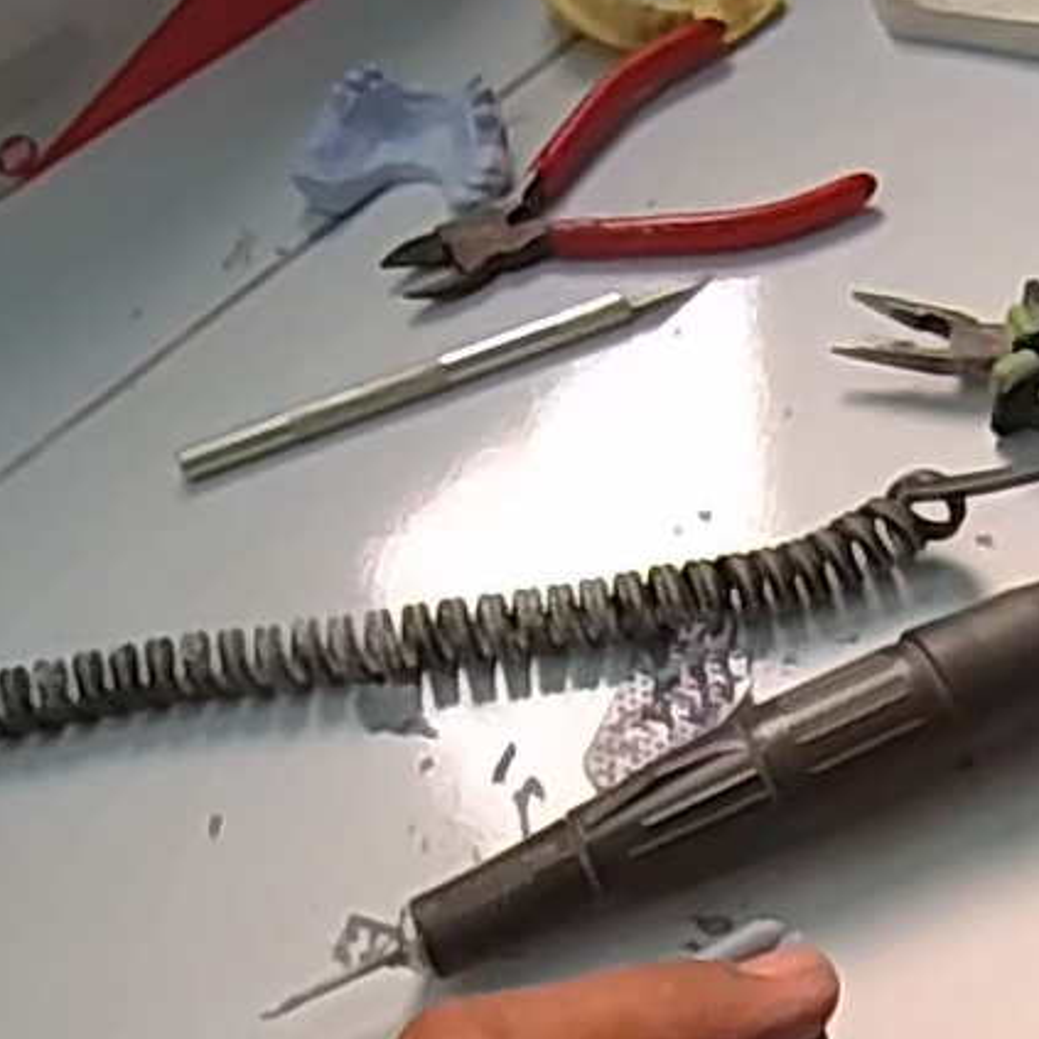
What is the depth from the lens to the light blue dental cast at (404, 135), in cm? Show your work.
Edges: (292, 170), (515, 170)
Real span parallel to the image plane ≈ 6.2 cm
Span in pixels = 515 - 292 = 223 px
Focal length ≈ 1650 px
Depth = focal length × real span / span in pixels = 1650 × 6.2 / 223 = 45.9 cm
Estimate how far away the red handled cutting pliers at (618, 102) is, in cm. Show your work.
Edges: (403, 291), (724, 28)
Real span parallel to the image plane ≈ 11.4 cm
Span in pixels = √((724 - 403)² + (291 - 28)²) = 415 px
Depth = focal length × real span / span in pixels = 1650 × 11.4 / 415 = 45.3 cm
